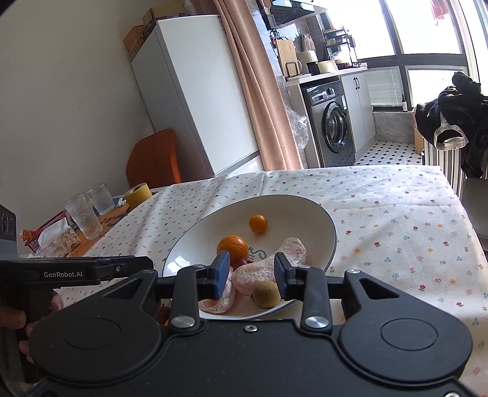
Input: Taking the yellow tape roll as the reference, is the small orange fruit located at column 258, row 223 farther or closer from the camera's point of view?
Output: Closer
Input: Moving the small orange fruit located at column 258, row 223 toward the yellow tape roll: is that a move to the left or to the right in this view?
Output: Left
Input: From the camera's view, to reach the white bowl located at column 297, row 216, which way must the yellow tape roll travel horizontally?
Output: Right
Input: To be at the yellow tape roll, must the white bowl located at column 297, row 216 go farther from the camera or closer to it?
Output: Farther
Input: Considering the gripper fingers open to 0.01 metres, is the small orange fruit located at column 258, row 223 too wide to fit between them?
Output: Yes
